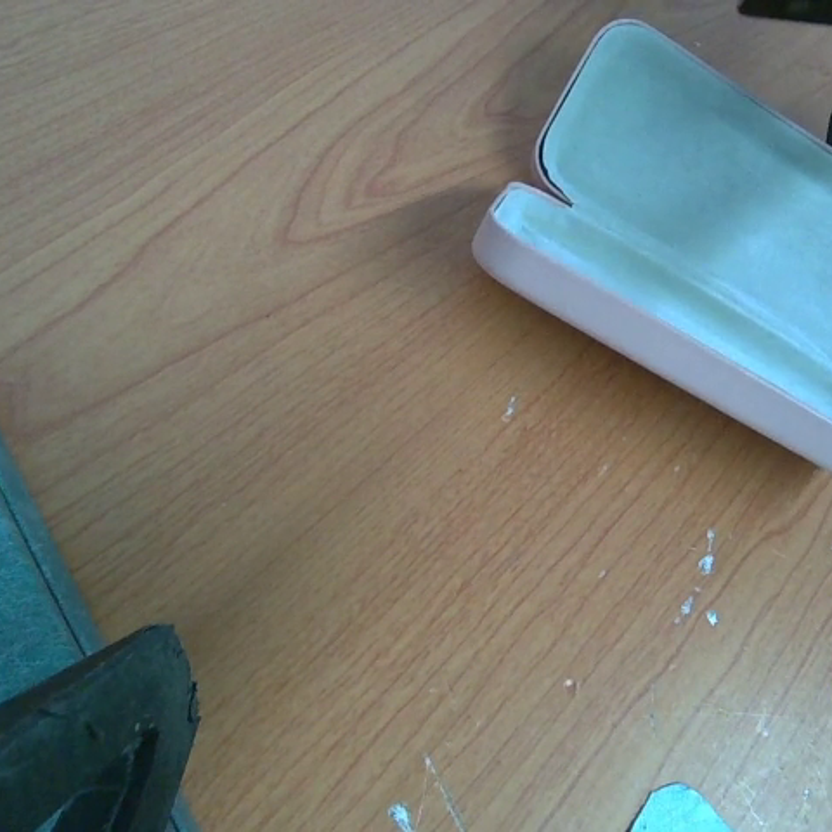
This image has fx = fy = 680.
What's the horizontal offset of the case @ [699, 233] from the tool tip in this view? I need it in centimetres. Right by 7.1 centimeters.
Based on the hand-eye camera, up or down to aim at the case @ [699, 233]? Up.
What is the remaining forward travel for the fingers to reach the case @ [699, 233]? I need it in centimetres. 18.9 centimeters.
